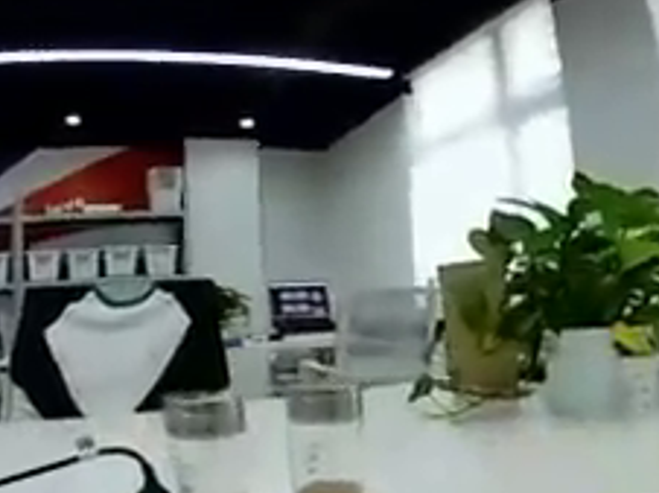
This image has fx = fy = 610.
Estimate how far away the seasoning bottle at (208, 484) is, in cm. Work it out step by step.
Real size ≈ 4.9 cm
Endpoints: (177, 488), (250, 480)
Size in the image = √((250 − 177)² + (488 − 480)²) = 73 px
Depth = focal length × real size ÷ size in the image = 610 × 4.9 ÷ 73 = 40.9 cm
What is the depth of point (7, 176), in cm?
480.0
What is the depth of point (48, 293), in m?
1.250
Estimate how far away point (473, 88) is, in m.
3.734
